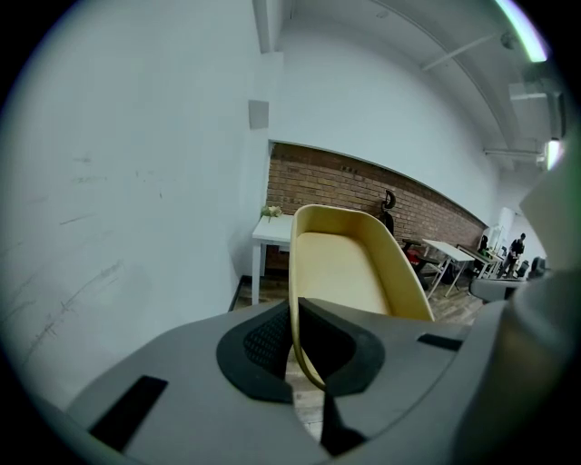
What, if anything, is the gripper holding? The gripper is holding a yellow, tray-like container by its edge.
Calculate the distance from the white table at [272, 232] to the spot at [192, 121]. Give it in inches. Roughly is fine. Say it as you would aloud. Twenty-eight inches.
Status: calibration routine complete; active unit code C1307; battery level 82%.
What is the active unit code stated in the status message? The active unit code is C1307.
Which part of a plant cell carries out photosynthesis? The chloroplast
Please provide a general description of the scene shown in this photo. The photo shows an indoor room with pale walls, a high ceiling and several tables, seen through a wide-angle lens. A yellow, tray-like object is in the foreground, and there are further furnishings and a dark figure in the background.
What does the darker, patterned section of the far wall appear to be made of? Brown brick
